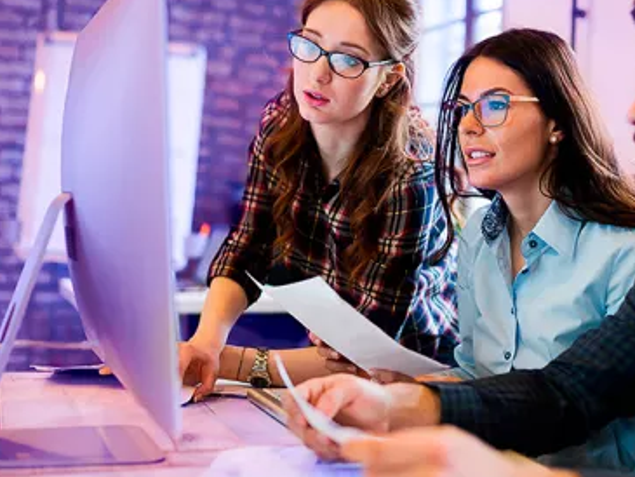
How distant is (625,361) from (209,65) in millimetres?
4319

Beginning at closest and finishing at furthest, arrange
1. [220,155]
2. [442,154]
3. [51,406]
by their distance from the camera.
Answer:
[51,406], [442,154], [220,155]

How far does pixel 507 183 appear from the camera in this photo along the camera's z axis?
1561 millimetres

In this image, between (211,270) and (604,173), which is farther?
(211,270)

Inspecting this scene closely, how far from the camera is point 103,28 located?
43.9 inches

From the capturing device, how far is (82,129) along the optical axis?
118 cm

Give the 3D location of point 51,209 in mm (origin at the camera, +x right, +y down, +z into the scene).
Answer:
(-293, -32, 1172)

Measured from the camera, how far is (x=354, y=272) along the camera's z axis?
1.83 meters

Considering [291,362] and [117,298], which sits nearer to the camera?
[117,298]

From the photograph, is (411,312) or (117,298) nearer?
(117,298)

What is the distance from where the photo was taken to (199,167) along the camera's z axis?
5334 mm

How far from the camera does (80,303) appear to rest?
1.36 meters

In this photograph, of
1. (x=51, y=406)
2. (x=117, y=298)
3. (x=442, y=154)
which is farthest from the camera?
(x=442, y=154)

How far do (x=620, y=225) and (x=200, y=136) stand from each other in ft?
13.1

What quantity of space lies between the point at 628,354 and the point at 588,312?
256 mm

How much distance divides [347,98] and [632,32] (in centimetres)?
126

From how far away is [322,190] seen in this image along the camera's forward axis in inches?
76.0

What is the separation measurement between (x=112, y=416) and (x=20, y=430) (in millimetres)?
139

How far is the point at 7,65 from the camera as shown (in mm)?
5064

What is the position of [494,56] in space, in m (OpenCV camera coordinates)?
(0.27, -0.28, 1.60)

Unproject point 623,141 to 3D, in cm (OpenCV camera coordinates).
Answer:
(81, -26, 271)

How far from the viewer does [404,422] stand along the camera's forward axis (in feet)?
3.82

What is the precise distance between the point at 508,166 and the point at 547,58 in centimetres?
17
